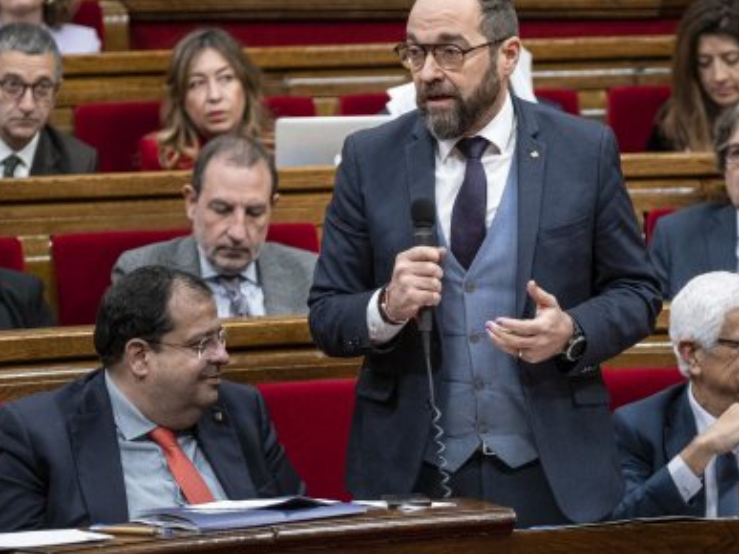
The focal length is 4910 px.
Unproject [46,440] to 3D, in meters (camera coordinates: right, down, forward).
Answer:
(-0.40, 0.20, 6.03)

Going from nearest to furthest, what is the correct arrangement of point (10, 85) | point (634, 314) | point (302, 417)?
point (634, 314) < point (302, 417) < point (10, 85)

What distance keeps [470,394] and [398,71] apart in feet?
18.1

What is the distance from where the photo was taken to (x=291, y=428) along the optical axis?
681 centimetres

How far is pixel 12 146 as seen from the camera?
9578 mm

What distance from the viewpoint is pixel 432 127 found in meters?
5.62

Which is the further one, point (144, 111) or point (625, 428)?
point (144, 111)

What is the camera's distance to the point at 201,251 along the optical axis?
26.1 ft

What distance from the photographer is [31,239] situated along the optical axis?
8475mm

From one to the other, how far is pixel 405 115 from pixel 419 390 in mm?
452

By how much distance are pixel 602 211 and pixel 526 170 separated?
0.11 metres

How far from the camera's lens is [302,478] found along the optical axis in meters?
6.84

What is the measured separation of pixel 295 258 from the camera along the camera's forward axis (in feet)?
26.2

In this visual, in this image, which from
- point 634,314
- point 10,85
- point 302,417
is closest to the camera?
point 634,314

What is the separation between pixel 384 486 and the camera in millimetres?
5688

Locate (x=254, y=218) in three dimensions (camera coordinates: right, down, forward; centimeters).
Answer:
(-18, -9, 782)

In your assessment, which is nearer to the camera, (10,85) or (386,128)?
(386,128)

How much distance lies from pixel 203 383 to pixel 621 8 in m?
6.37

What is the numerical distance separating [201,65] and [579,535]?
5.04 meters

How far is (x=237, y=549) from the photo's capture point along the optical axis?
174 inches

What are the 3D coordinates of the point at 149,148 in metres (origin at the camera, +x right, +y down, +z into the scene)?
(-0.43, -0.25, 9.68)

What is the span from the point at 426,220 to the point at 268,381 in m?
1.56

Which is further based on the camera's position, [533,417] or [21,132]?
[21,132]
